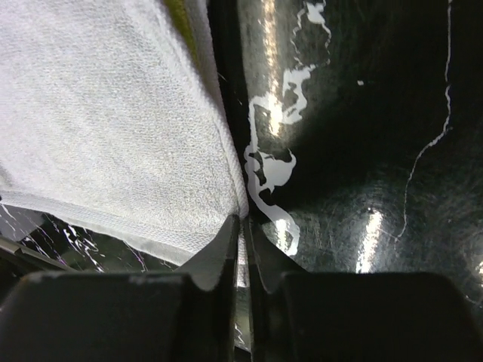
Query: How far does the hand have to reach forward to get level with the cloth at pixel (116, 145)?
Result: It's 1.3 inches.
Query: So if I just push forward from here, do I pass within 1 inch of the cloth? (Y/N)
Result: N
